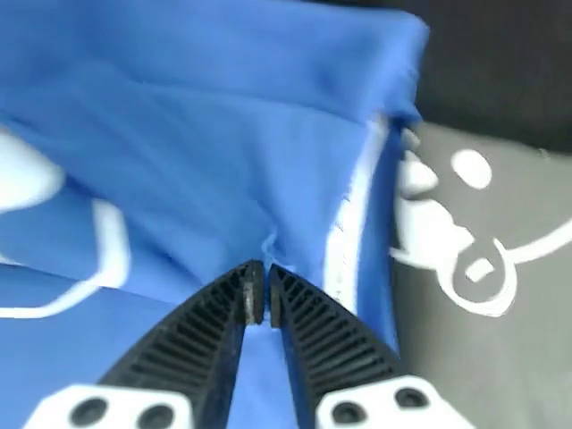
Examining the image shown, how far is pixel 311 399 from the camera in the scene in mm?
81

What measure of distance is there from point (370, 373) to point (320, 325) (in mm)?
19

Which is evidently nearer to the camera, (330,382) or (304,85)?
(330,382)

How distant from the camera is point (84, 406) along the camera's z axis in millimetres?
73

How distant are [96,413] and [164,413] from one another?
1.2 cm

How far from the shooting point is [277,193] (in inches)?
5.81

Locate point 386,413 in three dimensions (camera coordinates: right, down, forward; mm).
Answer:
(16, 36, 74)

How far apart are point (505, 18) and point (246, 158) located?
0.400 feet

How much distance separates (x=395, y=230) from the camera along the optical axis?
0.503 ft

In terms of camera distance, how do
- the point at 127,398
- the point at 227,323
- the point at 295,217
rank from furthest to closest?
the point at 295,217
the point at 227,323
the point at 127,398

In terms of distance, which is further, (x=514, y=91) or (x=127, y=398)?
(x=514, y=91)

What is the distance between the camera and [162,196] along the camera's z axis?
14.9 cm

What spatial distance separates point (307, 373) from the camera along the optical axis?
3.46 inches

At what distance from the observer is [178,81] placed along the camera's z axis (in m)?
0.150

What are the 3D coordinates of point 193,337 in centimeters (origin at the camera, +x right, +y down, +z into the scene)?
(-2.5, 2.9, 9.6)

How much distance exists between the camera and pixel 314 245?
147mm

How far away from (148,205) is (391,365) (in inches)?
4.09

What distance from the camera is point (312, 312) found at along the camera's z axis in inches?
4.17

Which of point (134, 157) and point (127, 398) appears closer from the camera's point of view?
point (127, 398)

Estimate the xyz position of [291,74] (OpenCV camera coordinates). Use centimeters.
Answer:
(-0.2, -5.2, 15.0)

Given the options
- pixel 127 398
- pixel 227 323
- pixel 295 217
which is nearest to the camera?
pixel 127 398

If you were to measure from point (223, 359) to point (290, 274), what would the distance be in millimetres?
37
